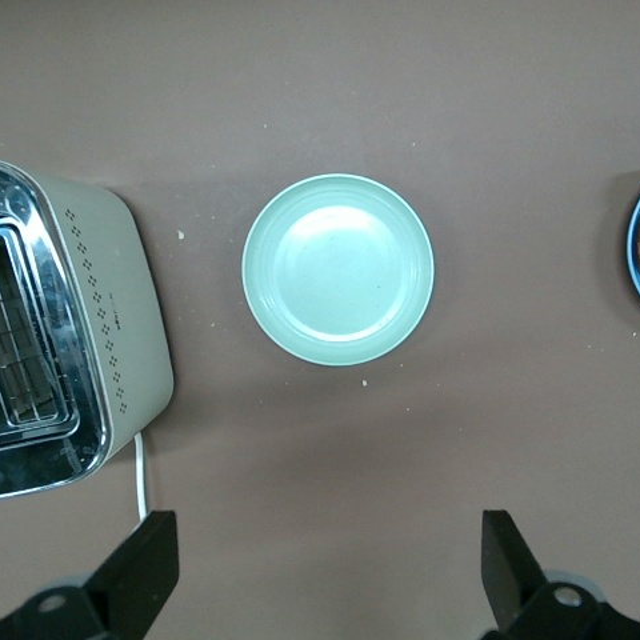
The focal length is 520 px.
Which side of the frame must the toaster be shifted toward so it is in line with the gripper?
right
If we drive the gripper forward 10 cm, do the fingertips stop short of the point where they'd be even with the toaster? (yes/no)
Yes
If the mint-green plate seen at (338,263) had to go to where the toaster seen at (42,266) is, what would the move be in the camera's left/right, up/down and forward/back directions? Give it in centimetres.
left: 20.3, down: 2.4, back: 18.5
